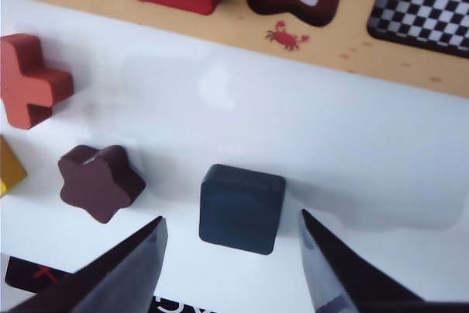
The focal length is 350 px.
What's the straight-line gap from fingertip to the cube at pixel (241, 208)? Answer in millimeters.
Estimated at 7 mm.
